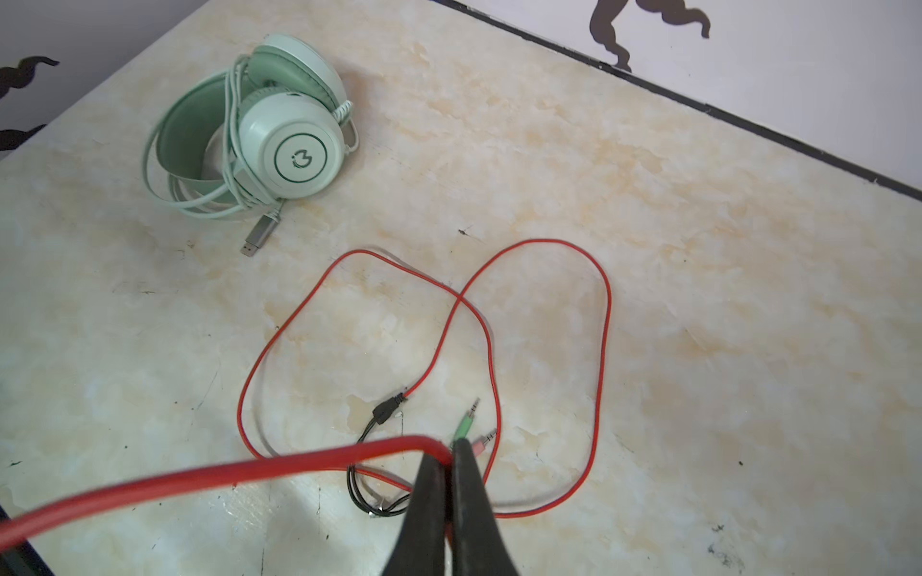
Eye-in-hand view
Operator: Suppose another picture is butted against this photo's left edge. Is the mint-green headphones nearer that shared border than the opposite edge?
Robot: Yes
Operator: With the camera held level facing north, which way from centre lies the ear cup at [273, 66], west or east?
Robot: West
